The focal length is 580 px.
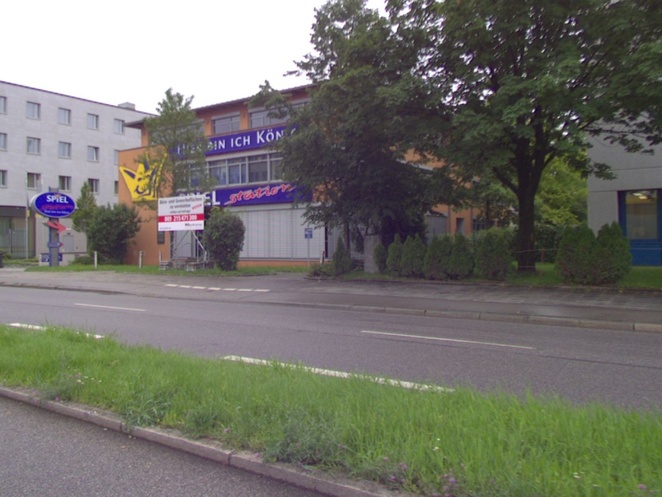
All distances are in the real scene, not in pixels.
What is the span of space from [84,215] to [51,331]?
3840cm

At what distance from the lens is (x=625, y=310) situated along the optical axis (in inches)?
530

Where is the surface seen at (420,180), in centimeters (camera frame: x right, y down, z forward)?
(334, -253, 2273)

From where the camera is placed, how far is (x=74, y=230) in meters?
52.6

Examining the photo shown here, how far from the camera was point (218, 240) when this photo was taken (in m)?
24.3

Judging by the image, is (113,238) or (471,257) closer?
(471,257)

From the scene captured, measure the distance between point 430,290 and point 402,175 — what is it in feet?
16.8

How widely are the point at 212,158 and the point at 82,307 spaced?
20674mm

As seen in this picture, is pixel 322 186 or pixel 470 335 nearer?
pixel 470 335

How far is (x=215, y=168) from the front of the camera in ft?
115

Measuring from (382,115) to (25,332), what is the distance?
11456 mm

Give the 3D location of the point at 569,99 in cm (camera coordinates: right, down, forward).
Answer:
(605, -374, 1583)

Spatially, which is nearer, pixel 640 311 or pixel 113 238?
pixel 640 311

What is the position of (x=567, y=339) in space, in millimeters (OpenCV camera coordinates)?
(3828, 1446, 10226)

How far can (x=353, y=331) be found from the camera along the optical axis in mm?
10924

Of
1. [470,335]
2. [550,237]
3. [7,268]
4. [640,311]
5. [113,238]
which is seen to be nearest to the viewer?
[470,335]

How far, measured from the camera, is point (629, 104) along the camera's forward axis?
17.0m

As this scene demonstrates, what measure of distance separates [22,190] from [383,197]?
39618mm

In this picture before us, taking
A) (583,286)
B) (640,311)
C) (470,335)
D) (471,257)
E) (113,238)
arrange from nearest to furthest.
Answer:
(470,335) → (640,311) → (583,286) → (471,257) → (113,238)

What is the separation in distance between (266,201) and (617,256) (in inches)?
778

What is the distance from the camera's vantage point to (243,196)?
33.3 meters

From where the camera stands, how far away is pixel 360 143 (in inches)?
823

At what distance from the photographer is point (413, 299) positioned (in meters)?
15.9
